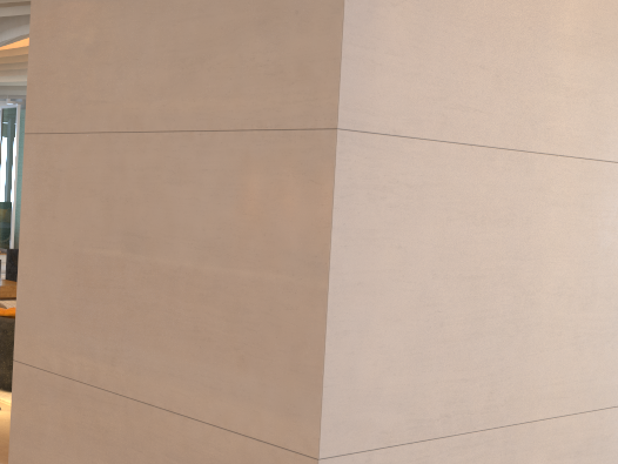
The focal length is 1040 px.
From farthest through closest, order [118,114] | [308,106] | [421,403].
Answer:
[118,114] → [421,403] → [308,106]

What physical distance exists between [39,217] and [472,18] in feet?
4.26

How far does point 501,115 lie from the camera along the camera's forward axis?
2.28m

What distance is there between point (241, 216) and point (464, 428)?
0.67m

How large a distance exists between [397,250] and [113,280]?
2.58 ft

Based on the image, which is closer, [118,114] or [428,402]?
[428,402]

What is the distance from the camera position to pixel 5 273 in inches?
784

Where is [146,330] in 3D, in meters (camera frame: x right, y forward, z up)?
(-0.37, 2.41, -0.23)

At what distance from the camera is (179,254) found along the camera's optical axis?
7.62 feet

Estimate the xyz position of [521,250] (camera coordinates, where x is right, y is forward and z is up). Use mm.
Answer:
(482, 2355, -43)

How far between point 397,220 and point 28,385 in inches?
50.1

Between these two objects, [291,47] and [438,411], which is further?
[438,411]

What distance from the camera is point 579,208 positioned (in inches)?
98.6

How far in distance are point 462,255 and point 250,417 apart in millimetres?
560

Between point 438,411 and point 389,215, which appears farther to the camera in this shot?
point 438,411

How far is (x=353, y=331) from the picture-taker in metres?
2.01

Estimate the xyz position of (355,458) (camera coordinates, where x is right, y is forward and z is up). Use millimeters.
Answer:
(91, 2038, -443)

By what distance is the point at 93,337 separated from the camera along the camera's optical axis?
2585mm

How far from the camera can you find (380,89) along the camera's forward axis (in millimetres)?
2021

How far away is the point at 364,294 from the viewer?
6.65ft

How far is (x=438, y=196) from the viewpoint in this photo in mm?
2156

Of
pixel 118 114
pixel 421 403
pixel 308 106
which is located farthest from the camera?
pixel 118 114

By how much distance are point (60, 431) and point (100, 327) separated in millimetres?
336
